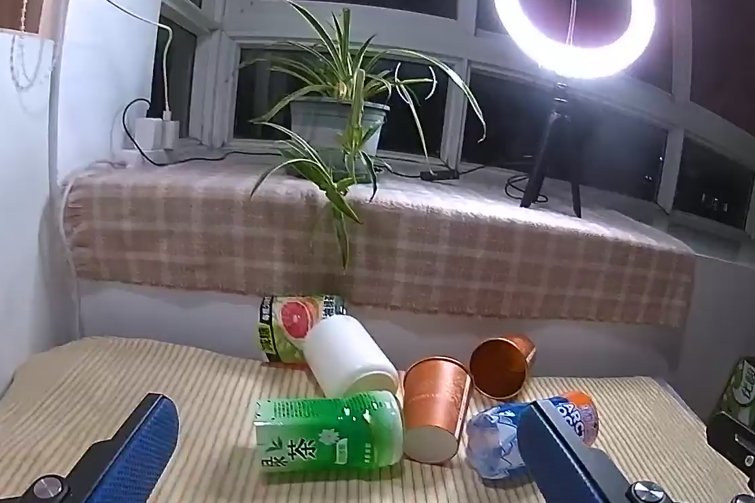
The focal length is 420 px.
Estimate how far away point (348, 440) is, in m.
0.30
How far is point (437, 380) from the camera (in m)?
0.35
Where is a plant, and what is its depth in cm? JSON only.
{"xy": [340, 72], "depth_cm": 52.5}
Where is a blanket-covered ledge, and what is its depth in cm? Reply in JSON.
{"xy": [457, 247], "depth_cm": 46.7}
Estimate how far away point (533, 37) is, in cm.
48.7
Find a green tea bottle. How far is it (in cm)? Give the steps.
Position in the image: (355, 431)
Edges: (256, 439), (403, 428)
Size in the image = sqrt((403 - 256)^2 + (439 - 428)^2) = 147 px
Real size ≈ 11.0 cm
Depth = focal length * real size / size in the image = 420 * 11.0 / 147 = 31.4 cm
